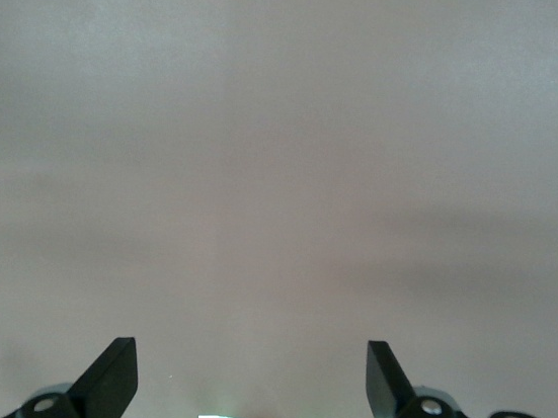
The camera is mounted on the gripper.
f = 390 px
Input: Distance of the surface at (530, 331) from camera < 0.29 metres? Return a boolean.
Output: False
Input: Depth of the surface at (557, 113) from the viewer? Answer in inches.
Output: Approximately 20.3 inches.
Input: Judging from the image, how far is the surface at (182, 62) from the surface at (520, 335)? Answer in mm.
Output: Approximately 645 millimetres.
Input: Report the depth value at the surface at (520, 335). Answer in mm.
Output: Approximately 603 millimetres.
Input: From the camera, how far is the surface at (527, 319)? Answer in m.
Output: Approximately 0.596 metres.
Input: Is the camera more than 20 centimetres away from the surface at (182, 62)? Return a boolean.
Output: True
